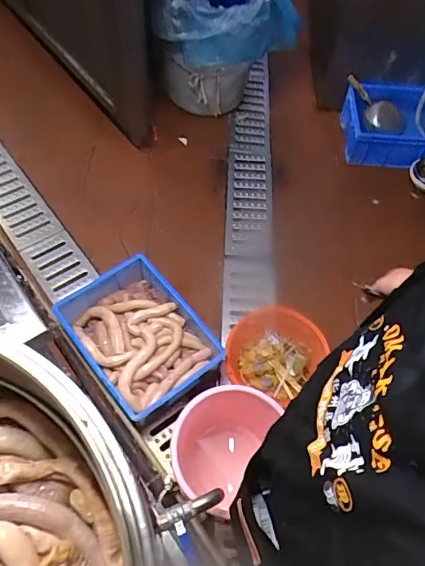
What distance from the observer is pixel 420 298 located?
0.334 metres

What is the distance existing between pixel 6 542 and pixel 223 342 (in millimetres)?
1114

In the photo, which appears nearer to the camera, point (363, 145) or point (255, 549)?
point (255, 549)

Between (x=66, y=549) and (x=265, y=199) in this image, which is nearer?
(x=66, y=549)

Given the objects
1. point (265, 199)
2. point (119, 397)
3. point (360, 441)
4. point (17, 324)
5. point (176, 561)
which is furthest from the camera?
point (265, 199)

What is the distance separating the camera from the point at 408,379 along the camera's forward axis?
287 millimetres

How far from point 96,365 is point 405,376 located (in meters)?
1.230

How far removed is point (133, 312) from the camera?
60.08 inches

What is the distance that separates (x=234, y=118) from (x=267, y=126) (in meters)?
0.226

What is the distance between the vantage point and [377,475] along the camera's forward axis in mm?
290

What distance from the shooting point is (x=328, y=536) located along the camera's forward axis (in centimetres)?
32.1

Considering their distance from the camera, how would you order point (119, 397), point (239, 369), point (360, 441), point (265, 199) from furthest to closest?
point (265, 199) > point (239, 369) > point (119, 397) > point (360, 441)

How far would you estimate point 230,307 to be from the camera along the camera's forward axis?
5.585ft

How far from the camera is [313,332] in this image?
63.40 inches

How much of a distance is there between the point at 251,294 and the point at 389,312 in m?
1.392

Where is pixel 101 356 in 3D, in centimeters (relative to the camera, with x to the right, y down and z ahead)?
(-35.8, 23.6, 145.6)

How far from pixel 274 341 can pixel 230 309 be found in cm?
21.2

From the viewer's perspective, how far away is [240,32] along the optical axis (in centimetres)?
220.6

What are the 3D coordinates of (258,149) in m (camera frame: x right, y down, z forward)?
(0.239, -0.689, 2.343)

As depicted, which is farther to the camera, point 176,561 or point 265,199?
point 265,199

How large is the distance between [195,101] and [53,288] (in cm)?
117.1

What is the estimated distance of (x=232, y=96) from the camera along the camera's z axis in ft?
8.181

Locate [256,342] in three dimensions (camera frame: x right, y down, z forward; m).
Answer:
(0.155, 0.210, 1.582)
